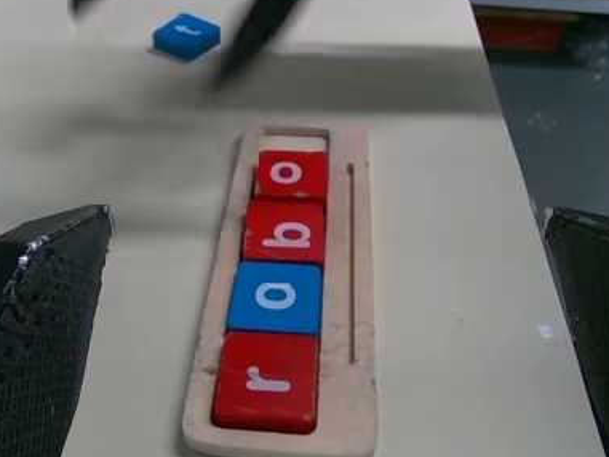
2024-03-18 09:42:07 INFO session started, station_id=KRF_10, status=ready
what is distance between point (590,449) and the wooden tray located at (363,278)
Measure in centimeters.
Answer: 9.2
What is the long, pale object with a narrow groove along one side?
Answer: A wooden tray for letter tiles.
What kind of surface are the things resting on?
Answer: A whitish tabletop.
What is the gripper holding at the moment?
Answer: Nothing.
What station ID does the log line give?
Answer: The station ID in the log line is KRF_10.
